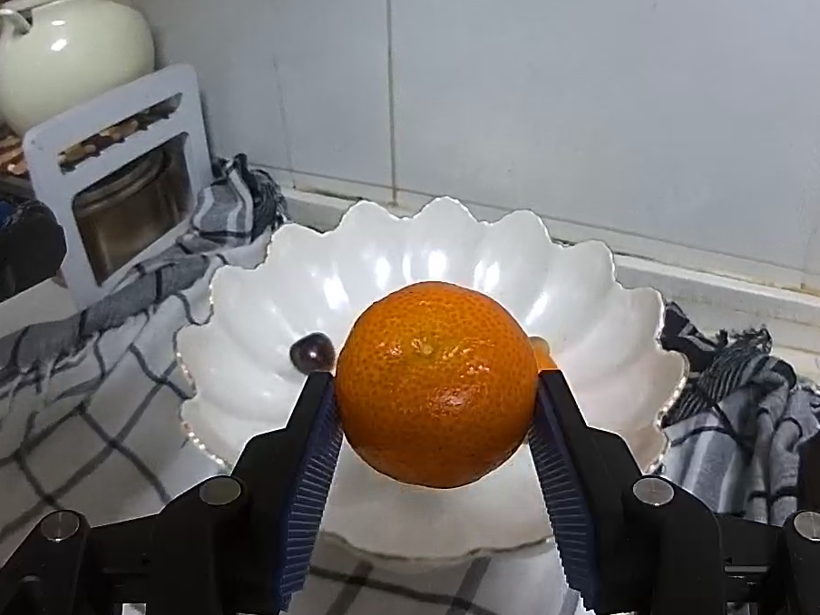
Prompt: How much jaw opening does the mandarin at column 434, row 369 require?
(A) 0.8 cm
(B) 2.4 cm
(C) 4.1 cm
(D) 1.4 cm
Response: C

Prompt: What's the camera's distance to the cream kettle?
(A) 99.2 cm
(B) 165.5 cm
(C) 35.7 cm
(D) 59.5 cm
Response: C

